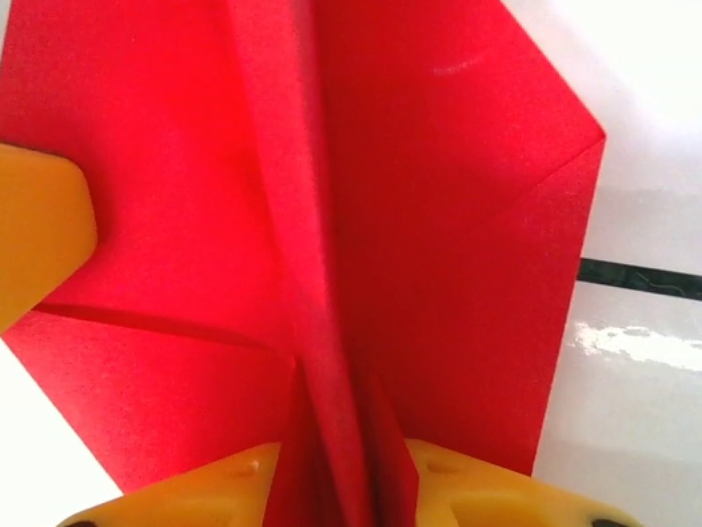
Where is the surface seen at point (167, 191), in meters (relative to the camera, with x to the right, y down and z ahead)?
(-0.038, -0.015, 0.107)

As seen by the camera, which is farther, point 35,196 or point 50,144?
point 50,144

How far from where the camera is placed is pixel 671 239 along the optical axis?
8.8 centimetres

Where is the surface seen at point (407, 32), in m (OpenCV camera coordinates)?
(0.010, -0.041, 0.094)

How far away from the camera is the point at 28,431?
116 mm

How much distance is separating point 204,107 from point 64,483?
8.8cm

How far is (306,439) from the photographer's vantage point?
88 millimetres

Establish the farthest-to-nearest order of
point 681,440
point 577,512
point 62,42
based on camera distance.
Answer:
point 62,42 → point 681,440 → point 577,512

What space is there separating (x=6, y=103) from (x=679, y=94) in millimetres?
132

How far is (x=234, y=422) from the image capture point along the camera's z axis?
0.10m

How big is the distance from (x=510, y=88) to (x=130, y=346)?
9.0 cm

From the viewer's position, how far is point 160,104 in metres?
0.11

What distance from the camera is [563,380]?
9.1cm

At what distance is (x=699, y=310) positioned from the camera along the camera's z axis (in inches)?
3.43

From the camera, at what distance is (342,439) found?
0.296 ft

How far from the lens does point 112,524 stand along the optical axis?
6.2 cm

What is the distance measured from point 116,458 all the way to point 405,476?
70mm

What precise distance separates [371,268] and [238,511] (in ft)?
0.16

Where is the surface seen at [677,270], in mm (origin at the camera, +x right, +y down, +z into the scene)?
(53, 1, 88)

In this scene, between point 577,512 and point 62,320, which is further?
point 62,320

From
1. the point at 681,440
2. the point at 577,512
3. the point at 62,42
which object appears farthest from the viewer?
the point at 62,42

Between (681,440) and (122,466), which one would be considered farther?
(122,466)

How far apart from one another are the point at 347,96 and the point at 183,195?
39mm
